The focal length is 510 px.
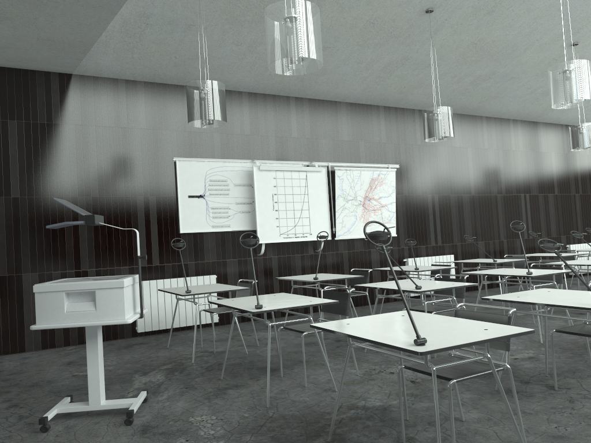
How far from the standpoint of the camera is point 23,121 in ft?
19.4

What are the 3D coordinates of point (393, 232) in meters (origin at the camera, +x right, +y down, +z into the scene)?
(1.59, 0.18, 8.33)

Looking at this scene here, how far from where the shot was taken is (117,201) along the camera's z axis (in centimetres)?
633

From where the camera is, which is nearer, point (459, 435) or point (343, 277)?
point (459, 435)

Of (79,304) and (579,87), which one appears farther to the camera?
(579,87)

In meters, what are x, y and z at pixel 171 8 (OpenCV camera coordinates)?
(-1.34, -2.30, 5.53)

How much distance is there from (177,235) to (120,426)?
11.8 feet

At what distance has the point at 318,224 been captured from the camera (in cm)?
747

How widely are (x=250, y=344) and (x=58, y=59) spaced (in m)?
3.65

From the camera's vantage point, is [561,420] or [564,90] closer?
[561,420]

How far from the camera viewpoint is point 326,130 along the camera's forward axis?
795 cm

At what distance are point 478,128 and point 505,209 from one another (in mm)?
1628

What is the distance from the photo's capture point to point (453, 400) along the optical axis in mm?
3420

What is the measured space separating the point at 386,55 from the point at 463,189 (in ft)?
10.7

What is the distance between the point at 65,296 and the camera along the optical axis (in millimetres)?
3242

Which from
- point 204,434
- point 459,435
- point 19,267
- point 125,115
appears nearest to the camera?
point 459,435

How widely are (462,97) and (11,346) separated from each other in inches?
302

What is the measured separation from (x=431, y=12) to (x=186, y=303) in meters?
4.82

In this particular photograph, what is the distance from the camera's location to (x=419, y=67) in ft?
25.0

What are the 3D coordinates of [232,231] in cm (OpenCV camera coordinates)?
(-86, 13, 699)

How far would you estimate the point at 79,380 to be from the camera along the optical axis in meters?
4.44

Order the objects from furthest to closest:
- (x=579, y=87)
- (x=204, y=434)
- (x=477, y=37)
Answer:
(x=477, y=37) > (x=579, y=87) > (x=204, y=434)

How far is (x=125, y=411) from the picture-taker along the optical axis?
3551 millimetres
